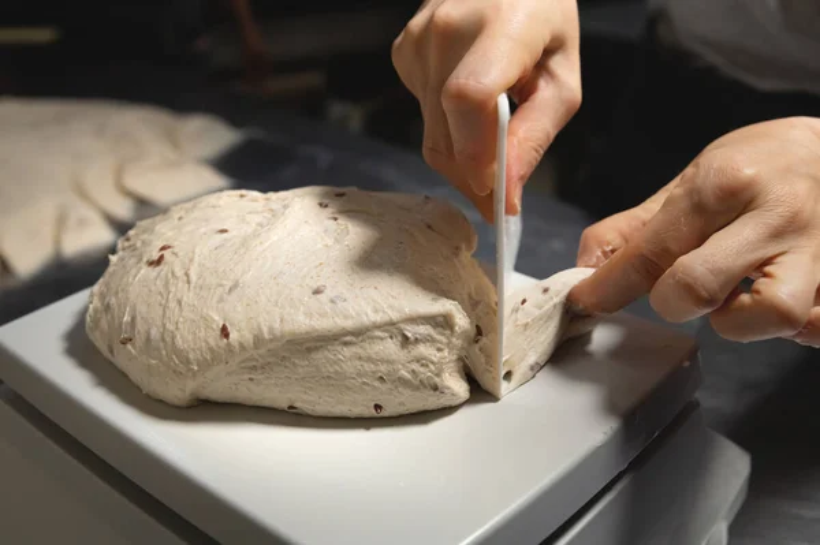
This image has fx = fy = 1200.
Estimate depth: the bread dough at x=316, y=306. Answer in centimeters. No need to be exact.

Approx. 48 cm.

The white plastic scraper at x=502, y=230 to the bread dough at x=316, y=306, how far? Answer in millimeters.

Approx. 82 mm.

